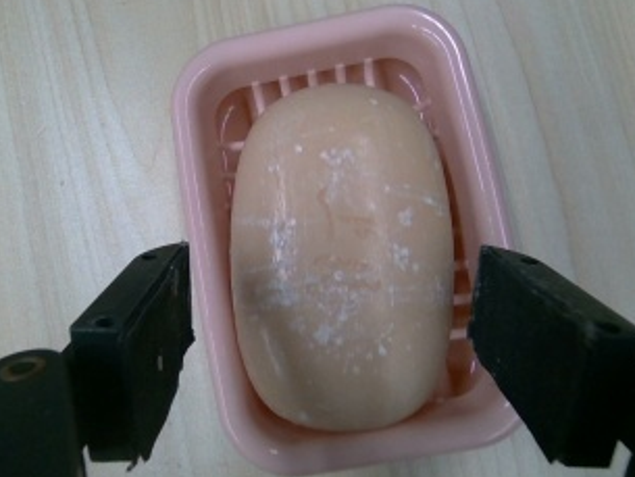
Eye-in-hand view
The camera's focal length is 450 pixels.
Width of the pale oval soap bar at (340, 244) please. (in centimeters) 5.7 cm
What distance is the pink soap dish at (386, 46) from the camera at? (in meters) 0.129 m
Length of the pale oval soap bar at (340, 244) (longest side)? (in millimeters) 89 mm
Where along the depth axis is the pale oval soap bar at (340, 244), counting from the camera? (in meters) 0.110 m
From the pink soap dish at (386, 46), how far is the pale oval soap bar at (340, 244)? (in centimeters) 6.2 cm
